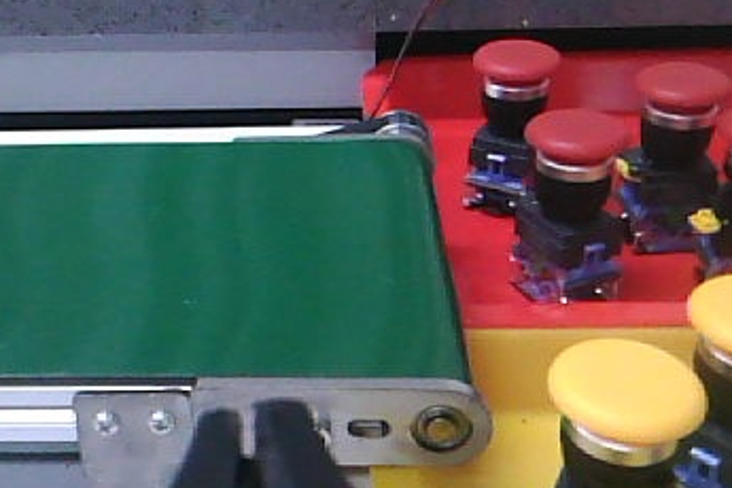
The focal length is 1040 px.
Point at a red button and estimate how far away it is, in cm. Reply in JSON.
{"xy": [569, 136], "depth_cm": 39.1}
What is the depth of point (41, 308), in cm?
32.4
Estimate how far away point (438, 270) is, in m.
0.334
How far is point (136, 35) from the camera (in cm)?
56.7
